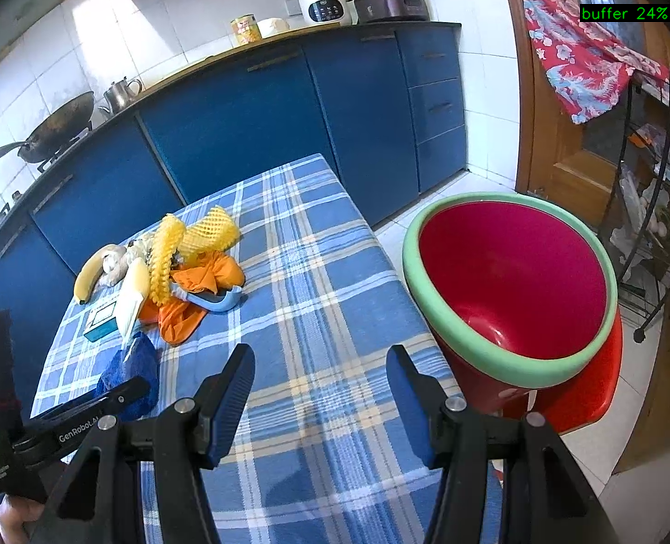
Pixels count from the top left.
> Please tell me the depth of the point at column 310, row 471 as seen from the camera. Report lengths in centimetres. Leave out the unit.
14
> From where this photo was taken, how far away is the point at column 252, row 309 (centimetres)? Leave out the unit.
25
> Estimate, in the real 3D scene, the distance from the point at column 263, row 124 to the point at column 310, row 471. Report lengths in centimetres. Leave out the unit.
76
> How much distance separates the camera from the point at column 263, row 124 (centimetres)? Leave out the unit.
67
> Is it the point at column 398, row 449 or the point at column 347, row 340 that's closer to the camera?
point at column 398, row 449
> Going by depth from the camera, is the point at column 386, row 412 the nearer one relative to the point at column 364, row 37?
yes
